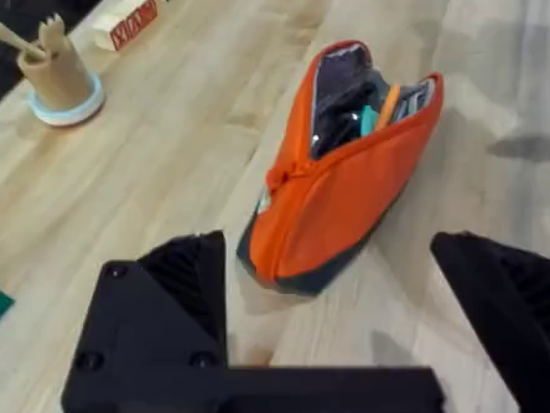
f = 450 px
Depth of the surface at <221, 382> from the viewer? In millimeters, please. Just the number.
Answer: 95
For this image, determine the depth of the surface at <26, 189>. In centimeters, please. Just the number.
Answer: 42.9
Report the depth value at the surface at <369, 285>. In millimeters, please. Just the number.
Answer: 367
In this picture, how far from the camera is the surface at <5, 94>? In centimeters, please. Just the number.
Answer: 181.8
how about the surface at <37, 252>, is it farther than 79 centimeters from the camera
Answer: no
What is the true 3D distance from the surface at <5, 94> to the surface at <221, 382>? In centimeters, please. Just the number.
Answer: 212.6
